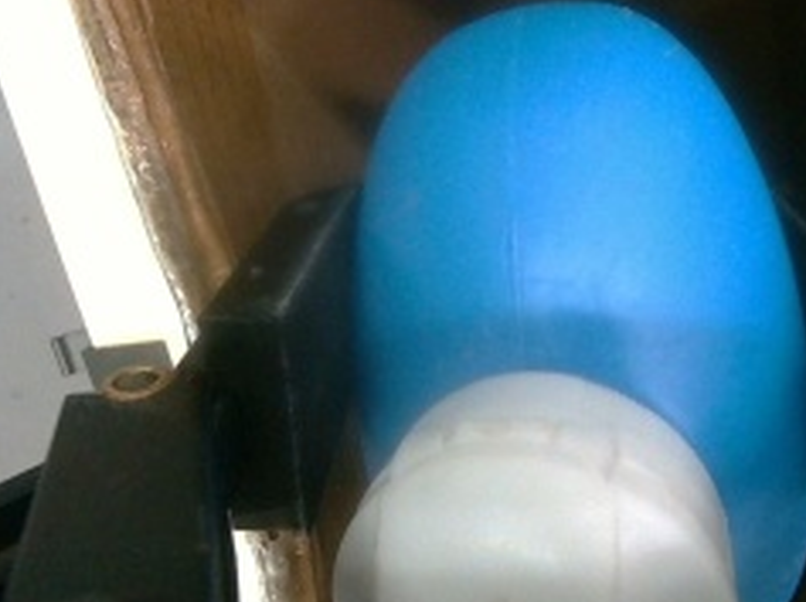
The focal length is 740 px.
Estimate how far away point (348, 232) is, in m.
0.092
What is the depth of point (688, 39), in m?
0.219
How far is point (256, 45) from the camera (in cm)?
10.9
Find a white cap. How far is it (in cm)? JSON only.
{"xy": [542, 515], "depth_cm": 5.6}
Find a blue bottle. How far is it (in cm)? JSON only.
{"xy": [573, 249], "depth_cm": 7.8}
